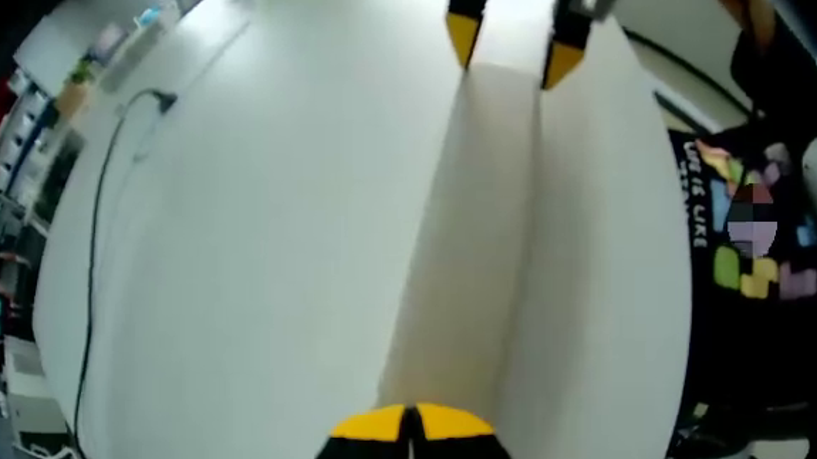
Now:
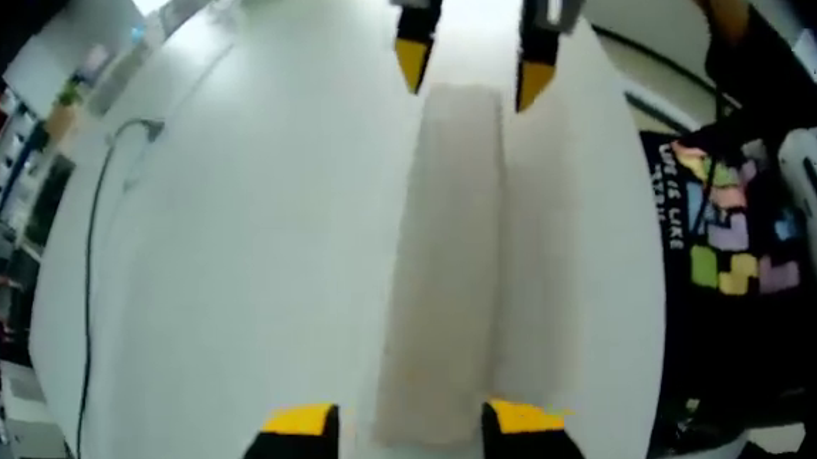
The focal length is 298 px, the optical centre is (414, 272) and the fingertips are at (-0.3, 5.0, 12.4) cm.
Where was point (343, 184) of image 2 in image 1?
[362, 165]
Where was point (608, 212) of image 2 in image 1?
[638, 203]
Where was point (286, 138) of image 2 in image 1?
[303, 116]
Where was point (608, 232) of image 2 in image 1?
[638, 223]
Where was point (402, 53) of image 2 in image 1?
[454, 27]
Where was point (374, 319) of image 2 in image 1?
[390, 309]
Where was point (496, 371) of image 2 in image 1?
[507, 372]
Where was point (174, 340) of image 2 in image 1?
[176, 322]
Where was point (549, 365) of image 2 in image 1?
[565, 365]
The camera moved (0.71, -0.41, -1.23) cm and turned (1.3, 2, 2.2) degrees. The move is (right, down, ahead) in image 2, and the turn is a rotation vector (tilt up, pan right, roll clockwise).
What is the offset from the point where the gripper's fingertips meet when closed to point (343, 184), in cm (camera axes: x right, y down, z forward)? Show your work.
Same point in image 1: (362, 165)
Lens distortion: too large to triangulate
Depth by eye ≈ 20.5 cm
Right of the camera ≈ -5.2 cm
Down from the camera ≈ -6.4 cm
From the fingertips = (right, down, depth) - fingertips = (-5.2, -6.4, 20.5) - (-0.3, 5.0, 12.4) = (-4.9, -11.4, 8.1) cm
Is that point where the fingertips would close? no
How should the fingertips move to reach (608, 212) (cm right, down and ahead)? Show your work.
Same point in image 1: (638, 203)
Lens distortion: too large to triangulate
Depth by eye ≈ 18.1 cm
Right of the camera ≈ 14.2 cm
Down from the camera ≈ -4.4 cm
From the fingertips = (right, down, depth) - fingertips = (14.2, -4.4, 18.1) - (-0.3, 5.0, 12.4) = (14.5, -9.4, 5.7) cm
Is that point where the fingertips would close? no
